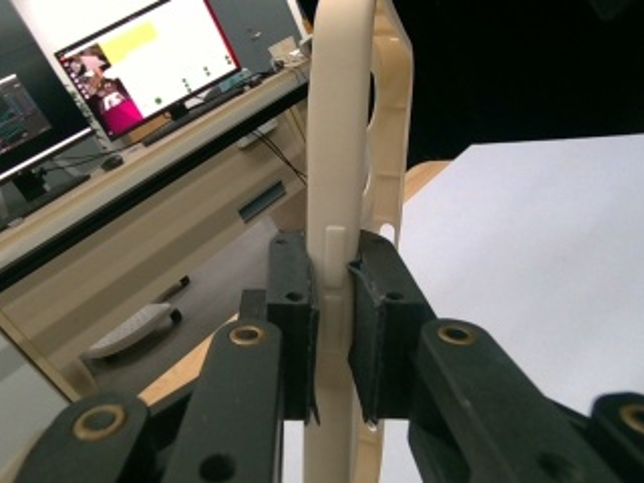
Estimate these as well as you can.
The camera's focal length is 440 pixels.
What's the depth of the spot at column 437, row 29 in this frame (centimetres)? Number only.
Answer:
144.1
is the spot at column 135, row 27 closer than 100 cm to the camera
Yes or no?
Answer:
No
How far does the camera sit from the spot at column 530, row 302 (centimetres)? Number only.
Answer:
34.7
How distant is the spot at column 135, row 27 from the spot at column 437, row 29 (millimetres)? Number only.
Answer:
1076
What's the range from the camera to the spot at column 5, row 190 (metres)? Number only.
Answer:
1.690
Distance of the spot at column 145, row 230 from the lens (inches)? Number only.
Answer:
54.3
